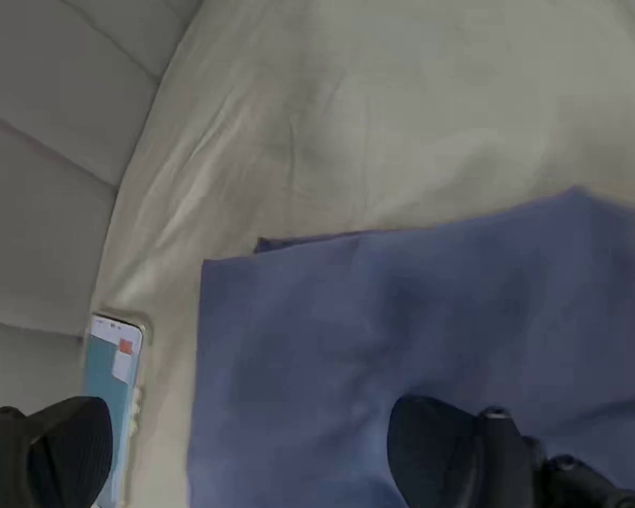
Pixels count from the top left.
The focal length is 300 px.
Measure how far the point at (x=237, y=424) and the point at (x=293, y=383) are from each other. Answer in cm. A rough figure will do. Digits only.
4
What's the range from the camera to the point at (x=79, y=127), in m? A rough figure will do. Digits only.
0.23
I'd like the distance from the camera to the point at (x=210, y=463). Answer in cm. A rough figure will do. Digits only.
14
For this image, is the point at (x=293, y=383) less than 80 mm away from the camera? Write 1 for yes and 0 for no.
0
